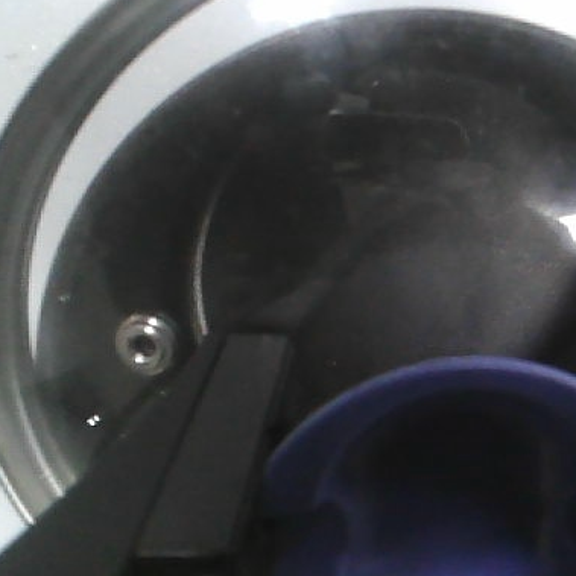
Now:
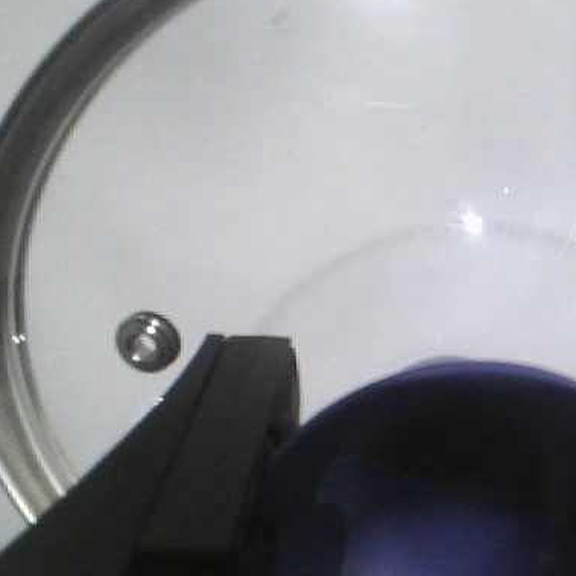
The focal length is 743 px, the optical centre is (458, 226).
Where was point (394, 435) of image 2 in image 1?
on the gripper
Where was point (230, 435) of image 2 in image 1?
on the gripper
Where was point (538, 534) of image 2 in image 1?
moved
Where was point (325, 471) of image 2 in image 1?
on the gripper
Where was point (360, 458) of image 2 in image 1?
on the gripper
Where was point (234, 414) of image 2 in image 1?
on the gripper
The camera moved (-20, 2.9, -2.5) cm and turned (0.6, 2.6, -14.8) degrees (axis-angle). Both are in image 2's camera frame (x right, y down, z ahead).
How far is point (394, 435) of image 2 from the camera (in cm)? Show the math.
In image 1: it moves with the camera, so can't triangulate
Depth ~ 10.0 cm
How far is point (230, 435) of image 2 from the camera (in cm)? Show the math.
In image 1: it moves with the camera, so can't triangulate
Depth ~ 8.8 cm
